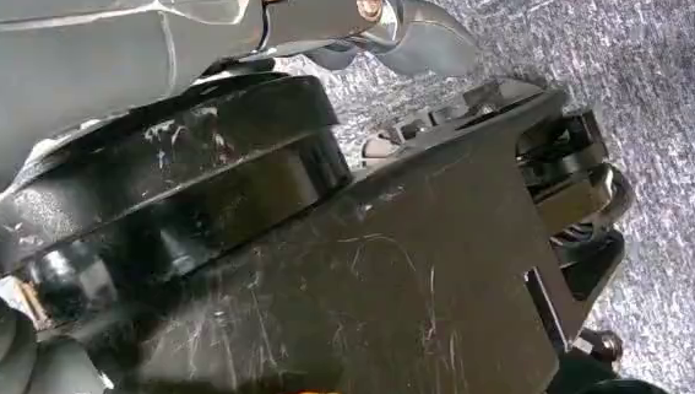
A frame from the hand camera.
The point at <460, 204> has a depth from the camera of 17 cm.
The point at <227, 311> appears at a camera distance of 12 cm.
The distance from the camera to the point at <305, 303> is 13 cm.
The distance from the camera to the point at <629, 87> is 54 cm.
